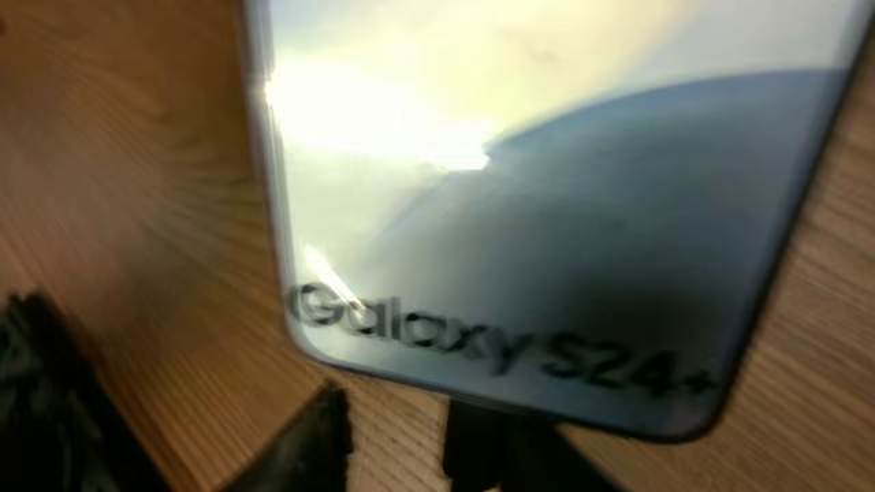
- left-right and up-down from the gripper axis to the phone located at x=539, y=157: 14 mm to the right, 58 mm up.
